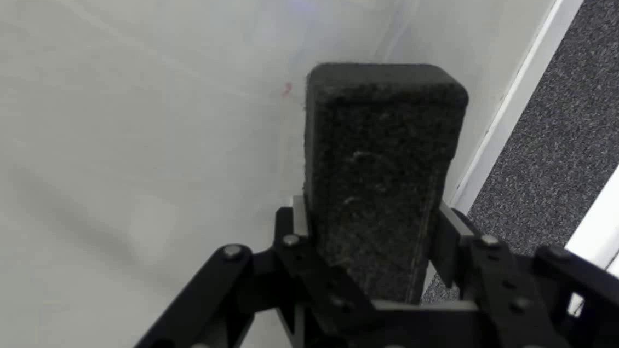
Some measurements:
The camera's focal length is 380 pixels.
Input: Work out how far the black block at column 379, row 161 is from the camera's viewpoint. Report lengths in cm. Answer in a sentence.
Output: The distance between the lens and the black block at column 379, row 161 is 13.5 cm.
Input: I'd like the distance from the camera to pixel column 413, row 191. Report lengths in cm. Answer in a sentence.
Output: The distance between the lens and pixel column 413, row 191 is 14.2 cm.
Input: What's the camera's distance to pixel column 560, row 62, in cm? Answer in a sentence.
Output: The depth of pixel column 560, row 62 is 114.9 cm.
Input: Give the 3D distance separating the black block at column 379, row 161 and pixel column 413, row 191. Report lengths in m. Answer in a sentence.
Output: Taking depth into account, the black block at column 379, row 161 and pixel column 413, row 191 are 0.019 m apart.
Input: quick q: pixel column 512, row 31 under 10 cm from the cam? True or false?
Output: false
